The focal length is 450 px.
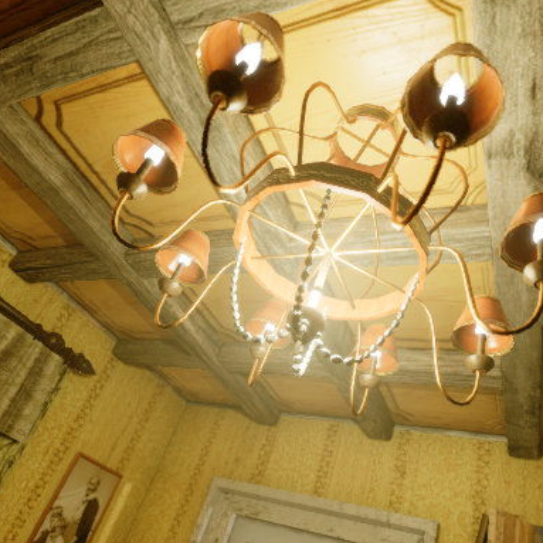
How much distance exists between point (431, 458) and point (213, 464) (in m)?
1.55

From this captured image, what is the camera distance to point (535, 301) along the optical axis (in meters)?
1.48

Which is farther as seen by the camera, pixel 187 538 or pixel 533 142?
pixel 187 538

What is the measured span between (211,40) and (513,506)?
2.58 metres

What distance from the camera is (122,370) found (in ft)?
10.4

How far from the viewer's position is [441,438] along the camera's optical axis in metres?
2.64

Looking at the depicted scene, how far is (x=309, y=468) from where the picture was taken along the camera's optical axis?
287 cm

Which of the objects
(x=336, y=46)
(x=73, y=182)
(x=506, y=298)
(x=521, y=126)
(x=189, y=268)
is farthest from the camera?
(x=73, y=182)

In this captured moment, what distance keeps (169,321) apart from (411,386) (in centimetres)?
137

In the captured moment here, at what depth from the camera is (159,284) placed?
127 centimetres

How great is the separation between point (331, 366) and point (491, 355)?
117 centimetres

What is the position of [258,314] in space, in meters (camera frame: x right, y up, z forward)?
(-0.04, -0.14, 1.45)

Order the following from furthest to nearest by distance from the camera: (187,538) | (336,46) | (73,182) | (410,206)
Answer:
1. (187,538)
2. (73,182)
3. (336,46)
4. (410,206)

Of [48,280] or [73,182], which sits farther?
[48,280]

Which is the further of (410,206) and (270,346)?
(270,346)

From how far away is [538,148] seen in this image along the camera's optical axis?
1.11 m

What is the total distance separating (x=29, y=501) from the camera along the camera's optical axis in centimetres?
254

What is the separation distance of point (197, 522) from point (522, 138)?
2.88 metres

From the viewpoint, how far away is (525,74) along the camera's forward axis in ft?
3.31

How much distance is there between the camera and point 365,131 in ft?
4.54

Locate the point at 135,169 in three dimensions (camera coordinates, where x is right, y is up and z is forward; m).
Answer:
(-0.31, 0.23, 1.12)

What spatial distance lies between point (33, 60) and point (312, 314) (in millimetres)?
1169

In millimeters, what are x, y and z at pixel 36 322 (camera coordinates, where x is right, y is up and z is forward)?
(-1338, -310, 2682)
